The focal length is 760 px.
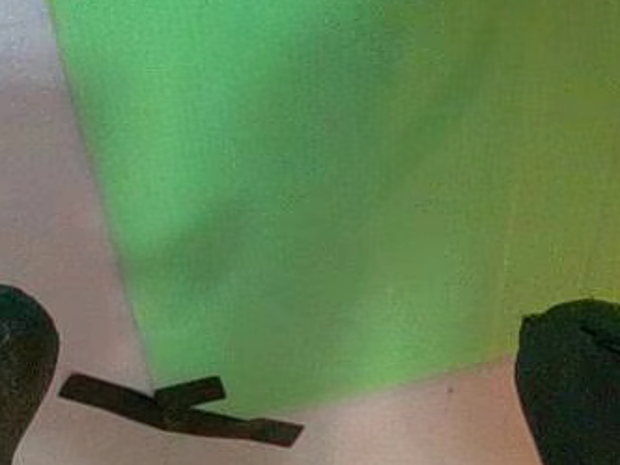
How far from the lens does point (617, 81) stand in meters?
0.30

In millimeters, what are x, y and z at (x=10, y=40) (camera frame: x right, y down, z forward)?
(-89, -58, 220)

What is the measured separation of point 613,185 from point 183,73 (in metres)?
0.19

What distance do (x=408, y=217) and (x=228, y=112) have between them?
89 millimetres

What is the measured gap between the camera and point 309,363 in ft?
1.11

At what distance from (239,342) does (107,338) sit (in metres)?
0.06

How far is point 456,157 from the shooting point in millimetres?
295

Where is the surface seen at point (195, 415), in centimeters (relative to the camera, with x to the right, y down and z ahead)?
(-5.1, 8.2, 33.5)

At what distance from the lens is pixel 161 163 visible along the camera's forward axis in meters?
0.26

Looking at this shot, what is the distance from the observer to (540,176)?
0.31 metres

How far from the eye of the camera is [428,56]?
0.873 ft

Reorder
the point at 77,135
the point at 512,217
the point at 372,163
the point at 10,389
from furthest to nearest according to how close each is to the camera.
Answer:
the point at 512,217
the point at 372,163
the point at 77,135
the point at 10,389

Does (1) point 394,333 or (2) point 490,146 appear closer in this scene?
(2) point 490,146

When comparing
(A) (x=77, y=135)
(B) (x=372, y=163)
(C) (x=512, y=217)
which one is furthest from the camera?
(C) (x=512, y=217)

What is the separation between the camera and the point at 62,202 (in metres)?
0.26

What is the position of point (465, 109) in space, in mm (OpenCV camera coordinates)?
(55, -44, 283)

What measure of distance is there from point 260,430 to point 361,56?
183 mm

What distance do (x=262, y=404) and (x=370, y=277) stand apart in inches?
3.13

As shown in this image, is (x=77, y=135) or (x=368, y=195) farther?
(x=368, y=195)

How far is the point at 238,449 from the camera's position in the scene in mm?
358

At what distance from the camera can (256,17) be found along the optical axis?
0.24m

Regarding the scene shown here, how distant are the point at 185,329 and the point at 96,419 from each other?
61 millimetres

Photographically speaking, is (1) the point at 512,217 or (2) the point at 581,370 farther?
(1) the point at 512,217
